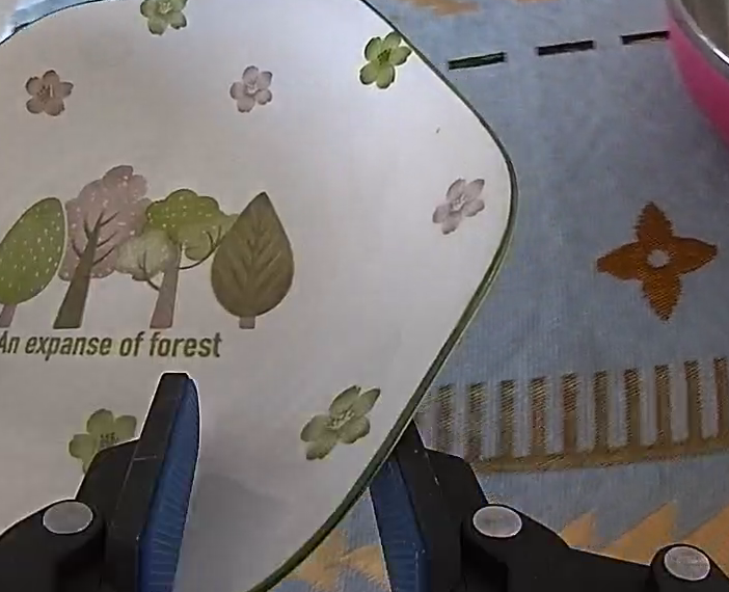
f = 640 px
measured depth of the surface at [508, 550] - 8 centimeters
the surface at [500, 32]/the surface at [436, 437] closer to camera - The surface at [436, 437]
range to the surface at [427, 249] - 13 centimeters
